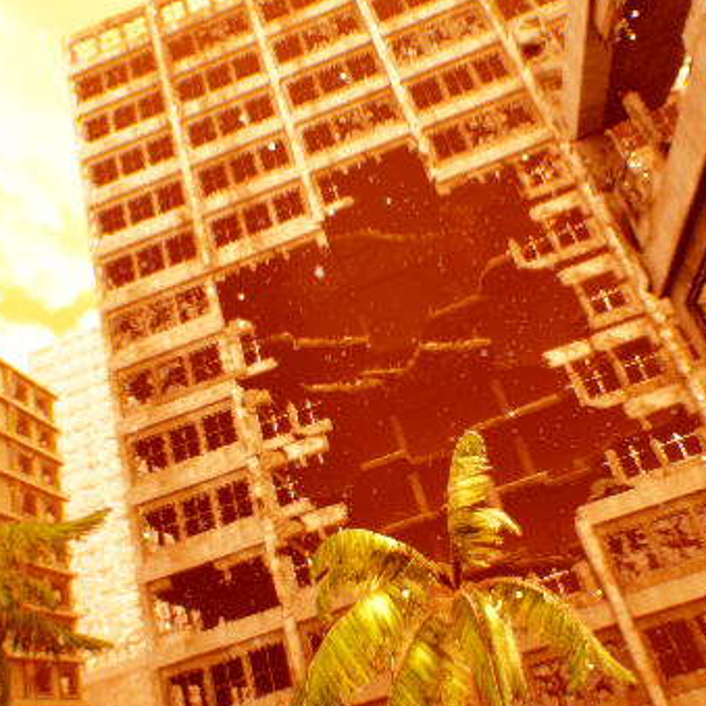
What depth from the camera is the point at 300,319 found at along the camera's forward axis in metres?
33.7

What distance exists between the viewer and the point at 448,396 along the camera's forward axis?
31.6 meters

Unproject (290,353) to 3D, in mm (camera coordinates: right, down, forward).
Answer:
(-2730, 178, 29765)

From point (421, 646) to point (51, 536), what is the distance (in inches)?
311

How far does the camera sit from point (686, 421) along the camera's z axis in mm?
24399

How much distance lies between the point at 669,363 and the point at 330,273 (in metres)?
18.8

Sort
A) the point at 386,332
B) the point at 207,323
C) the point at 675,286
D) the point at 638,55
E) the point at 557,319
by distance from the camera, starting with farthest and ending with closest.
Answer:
the point at 386,332
the point at 557,319
the point at 207,323
the point at 638,55
the point at 675,286

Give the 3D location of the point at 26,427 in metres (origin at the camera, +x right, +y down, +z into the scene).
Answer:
(-23.96, 5.77, 49.27)

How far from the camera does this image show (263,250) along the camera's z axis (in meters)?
28.7

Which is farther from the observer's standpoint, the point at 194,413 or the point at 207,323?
the point at 207,323

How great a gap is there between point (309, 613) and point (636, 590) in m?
10.3

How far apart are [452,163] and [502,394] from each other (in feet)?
33.5

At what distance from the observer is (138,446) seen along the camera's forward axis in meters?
26.8

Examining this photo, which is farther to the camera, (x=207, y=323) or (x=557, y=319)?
(x=557, y=319)

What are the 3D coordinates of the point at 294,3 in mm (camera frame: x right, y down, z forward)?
(-2803, -16779, 35785)

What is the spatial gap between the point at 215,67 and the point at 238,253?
11.3 m

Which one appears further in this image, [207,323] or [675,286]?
[207,323]

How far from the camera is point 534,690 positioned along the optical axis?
18419 millimetres

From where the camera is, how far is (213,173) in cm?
3172

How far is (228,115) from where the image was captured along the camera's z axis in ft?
113

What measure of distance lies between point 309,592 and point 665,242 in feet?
54.1

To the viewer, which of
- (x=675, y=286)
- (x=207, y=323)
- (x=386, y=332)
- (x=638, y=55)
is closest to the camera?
(x=675, y=286)

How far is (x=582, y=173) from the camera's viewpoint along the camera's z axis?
11.5m
